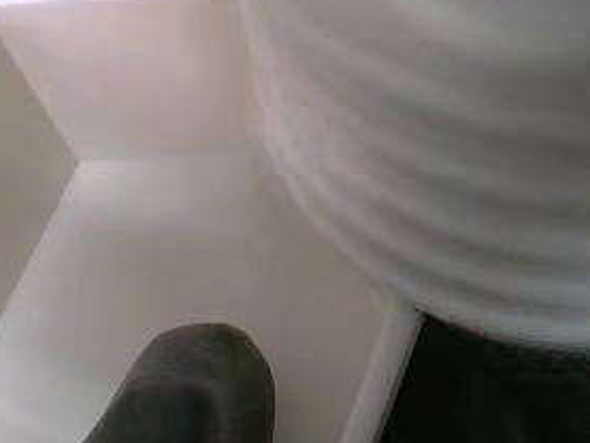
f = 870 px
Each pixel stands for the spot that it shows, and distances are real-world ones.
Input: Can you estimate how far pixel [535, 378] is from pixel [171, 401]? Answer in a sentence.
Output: Measured point to point, pixel [171, 401] and pixel [535, 378] are 0.031 m apart.
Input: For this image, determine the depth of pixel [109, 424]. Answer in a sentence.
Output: Along the camera's viewing axis, pixel [109, 424] is 0.073 m out.
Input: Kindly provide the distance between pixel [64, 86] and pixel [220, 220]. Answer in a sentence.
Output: Measured in 3D, the distance from pixel [64, 86] to pixel [220, 220] is 0.028 m.
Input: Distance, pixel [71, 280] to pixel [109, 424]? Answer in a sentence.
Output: distance from pixel [71, 280] to pixel [109, 424] is roughly 0.053 m
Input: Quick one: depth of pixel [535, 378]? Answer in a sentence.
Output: Along the camera's viewing axis, pixel [535, 378] is 0.073 m out.
